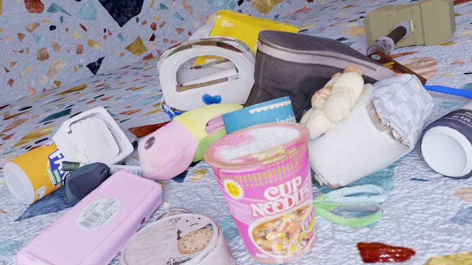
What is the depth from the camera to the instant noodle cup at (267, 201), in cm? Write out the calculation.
Edge pixels: (263, 123), (264, 263)
True size parallel to the image plane ~ 13.1 cm
Size in pixels = sqrt((264 - 263)**2 + (263 - 123)**2) = 140 px
Focal length ~ 430 px
Depth = focal length * true size / size in pixels = 430 * 13.1 / 140 = 40.2 cm
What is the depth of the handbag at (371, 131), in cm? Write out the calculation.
Edge pixels: (421, 82), (320, 185)
True size parallel to the image plane ~ 17.0 cm
Size in pixels = sqrt((421 - 320)**2 + (185 - 82)**2) = 144 px
Depth = focal length * true size / size in pixels = 430 * 17.0 / 144 = 50.8 cm
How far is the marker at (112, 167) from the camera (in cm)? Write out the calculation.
Edge pixels: (61, 165), (142, 171)
True size parallel to the image plane ~ 12.7 cm
Size in pixels = sqrt((142 - 61)**2 + (171 - 165)**2) = 81 px
Depth = focal length * true size / size in pixels = 430 * 12.7 / 81 = 67.4 cm
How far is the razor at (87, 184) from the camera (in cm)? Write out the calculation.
Edge pixels: (66, 198), (108, 166)
True size parallel to the image plane ~ 7.6 cm
Size in pixels = sqrt((108 - 66)**2 + (198 - 166)**2) = 53 px
Depth = focal length * true size / size in pixels = 430 * 7.6 / 53 = 61.7 cm
